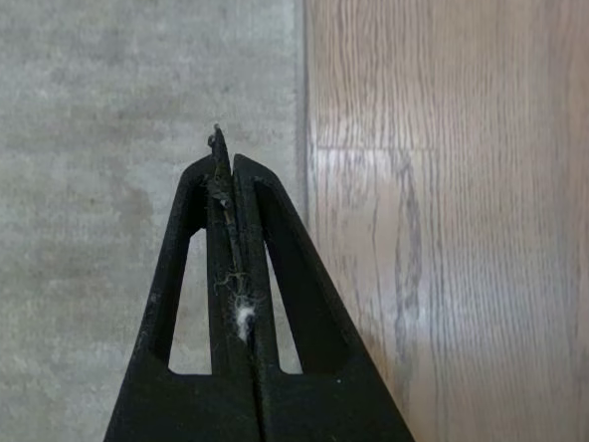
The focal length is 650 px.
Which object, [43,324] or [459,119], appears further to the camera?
[459,119]

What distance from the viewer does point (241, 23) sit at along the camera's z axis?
688 millimetres

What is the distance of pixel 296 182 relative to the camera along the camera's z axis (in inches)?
25.74

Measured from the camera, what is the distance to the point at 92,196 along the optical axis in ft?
2.087

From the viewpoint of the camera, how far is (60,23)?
653mm

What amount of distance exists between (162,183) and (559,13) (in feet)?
1.546

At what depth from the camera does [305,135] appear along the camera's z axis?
0.690 m

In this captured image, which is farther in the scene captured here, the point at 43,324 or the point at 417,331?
the point at 417,331

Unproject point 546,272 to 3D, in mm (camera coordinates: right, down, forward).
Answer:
(251, 52, 715)

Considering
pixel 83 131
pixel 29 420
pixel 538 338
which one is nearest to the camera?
pixel 29 420

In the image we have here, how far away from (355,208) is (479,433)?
9.93 inches

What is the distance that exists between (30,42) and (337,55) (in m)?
0.330

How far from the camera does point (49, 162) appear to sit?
633 millimetres

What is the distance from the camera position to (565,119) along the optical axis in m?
0.740

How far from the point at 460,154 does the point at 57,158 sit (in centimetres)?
42.0

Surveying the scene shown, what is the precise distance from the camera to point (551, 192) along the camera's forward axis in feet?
2.384

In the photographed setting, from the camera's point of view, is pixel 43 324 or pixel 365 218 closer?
pixel 43 324

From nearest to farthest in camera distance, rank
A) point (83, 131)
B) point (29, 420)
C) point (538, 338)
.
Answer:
point (29, 420) < point (83, 131) < point (538, 338)

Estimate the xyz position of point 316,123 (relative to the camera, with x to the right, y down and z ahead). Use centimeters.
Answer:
(2.0, -10.3, 69.4)

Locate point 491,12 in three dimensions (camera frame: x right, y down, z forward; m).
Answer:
(0.209, -0.227, 0.744)

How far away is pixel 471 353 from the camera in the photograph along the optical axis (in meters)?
0.691

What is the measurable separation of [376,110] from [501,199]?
0.158 meters

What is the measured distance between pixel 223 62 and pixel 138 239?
208 mm
